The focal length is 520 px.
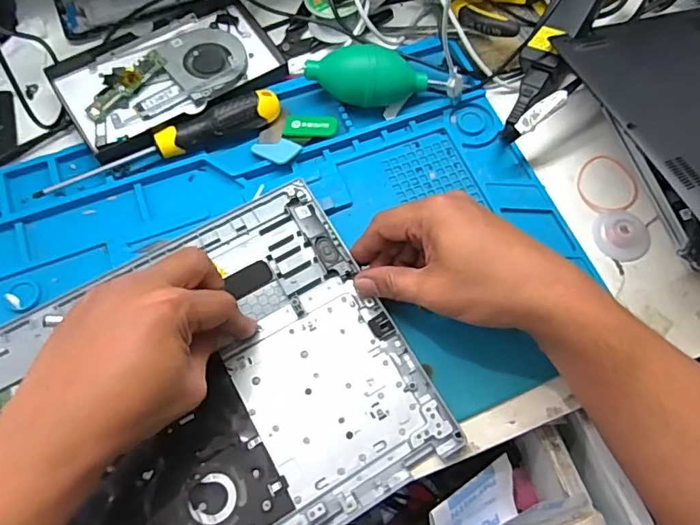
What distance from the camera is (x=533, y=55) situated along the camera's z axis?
44.5 centimetres

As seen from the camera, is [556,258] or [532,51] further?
[532,51]

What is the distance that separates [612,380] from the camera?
0.300 m

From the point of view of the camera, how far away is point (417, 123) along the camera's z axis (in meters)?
0.456

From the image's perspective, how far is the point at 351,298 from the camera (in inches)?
15.29

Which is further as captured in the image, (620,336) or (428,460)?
(428,460)

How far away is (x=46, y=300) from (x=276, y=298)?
169 mm

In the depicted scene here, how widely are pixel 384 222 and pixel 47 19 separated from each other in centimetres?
39.7

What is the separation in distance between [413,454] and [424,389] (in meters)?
0.044

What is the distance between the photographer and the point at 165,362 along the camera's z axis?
28.7cm

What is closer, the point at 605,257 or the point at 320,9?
the point at 605,257

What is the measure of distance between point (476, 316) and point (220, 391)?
183 millimetres

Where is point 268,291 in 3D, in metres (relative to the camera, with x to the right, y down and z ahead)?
(-0.060, 0.022, 0.392)

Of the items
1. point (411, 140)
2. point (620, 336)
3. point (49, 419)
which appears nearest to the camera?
point (49, 419)

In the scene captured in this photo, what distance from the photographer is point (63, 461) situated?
0.833ft

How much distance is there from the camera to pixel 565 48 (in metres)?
0.419

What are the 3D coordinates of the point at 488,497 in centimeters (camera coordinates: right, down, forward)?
(10.8, 18.2, 39.7)

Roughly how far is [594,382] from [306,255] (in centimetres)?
21.8

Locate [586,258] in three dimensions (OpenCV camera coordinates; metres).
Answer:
(0.187, -0.004, 0.401)

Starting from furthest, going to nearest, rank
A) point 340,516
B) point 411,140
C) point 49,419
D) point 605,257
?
point 411,140 → point 605,257 → point 340,516 → point 49,419

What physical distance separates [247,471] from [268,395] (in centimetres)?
5.0

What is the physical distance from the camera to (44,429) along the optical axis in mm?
256

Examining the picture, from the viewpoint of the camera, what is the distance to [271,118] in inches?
17.48
